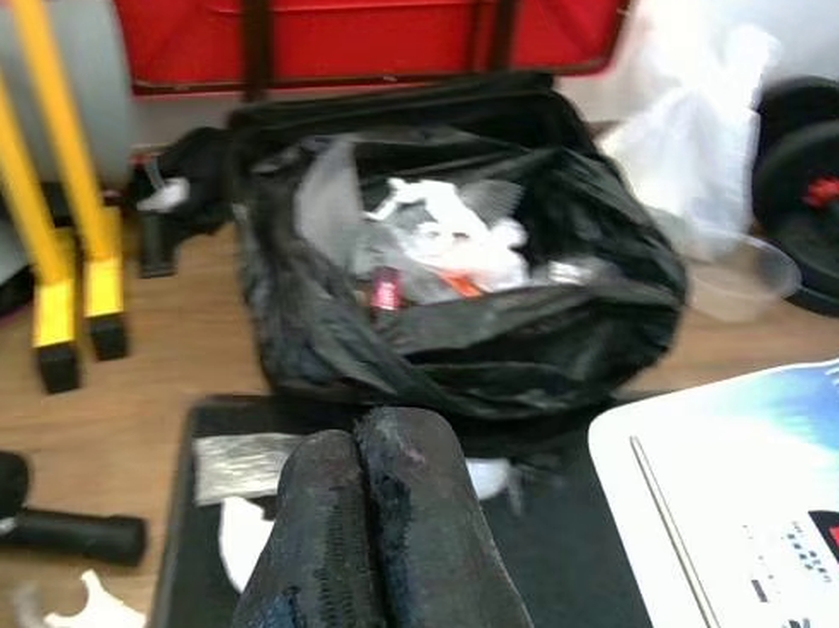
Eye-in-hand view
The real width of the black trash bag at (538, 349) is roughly 48.5 centimeters.
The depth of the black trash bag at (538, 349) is 77.8 centimeters.
